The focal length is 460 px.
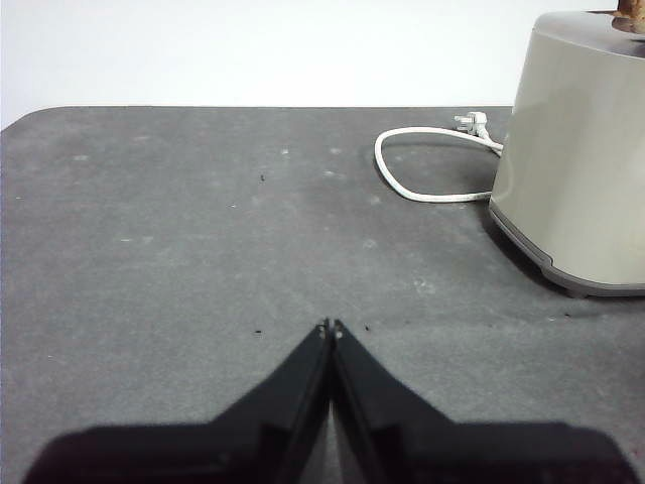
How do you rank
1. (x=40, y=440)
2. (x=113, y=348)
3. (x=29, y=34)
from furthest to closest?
1. (x=29, y=34)
2. (x=113, y=348)
3. (x=40, y=440)

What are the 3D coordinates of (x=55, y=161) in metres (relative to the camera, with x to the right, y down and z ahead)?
(-0.318, -0.094, 0.535)

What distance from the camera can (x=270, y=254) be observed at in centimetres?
38.7

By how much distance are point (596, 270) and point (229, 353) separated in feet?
0.846

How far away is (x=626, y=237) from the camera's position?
0.305 meters

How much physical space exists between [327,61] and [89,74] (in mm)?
365

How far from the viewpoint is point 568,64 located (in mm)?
300

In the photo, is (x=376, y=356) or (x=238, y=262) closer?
(x=376, y=356)

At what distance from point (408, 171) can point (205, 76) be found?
1.252ft

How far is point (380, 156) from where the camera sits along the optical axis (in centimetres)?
54.0

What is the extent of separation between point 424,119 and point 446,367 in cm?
51.9

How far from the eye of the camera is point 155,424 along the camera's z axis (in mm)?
247

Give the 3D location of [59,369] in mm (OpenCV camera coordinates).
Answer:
(-162, 76, 276)

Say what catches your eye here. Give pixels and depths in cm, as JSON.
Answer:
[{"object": "cream toaster", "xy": [579, 150], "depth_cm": 30.0}]

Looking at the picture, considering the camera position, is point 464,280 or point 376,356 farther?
point 464,280

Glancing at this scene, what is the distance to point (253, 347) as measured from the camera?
0.296 meters

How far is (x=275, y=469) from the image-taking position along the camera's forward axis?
0.210ft

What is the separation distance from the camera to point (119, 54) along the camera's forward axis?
691mm
